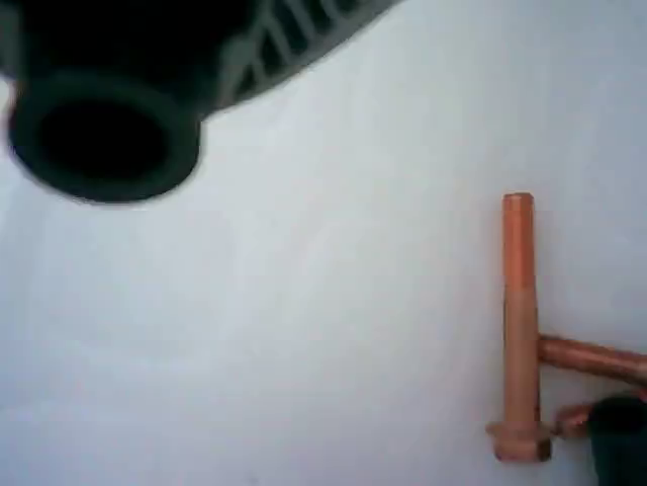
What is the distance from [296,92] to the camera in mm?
294

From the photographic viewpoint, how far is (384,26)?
0.298 metres

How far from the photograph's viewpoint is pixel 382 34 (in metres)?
0.298

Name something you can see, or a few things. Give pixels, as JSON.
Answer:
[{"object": "black sleeve", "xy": [102, 137]}]

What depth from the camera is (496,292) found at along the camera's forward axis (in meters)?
0.295

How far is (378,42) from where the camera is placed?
29.8 centimetres

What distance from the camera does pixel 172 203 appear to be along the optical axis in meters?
0.290
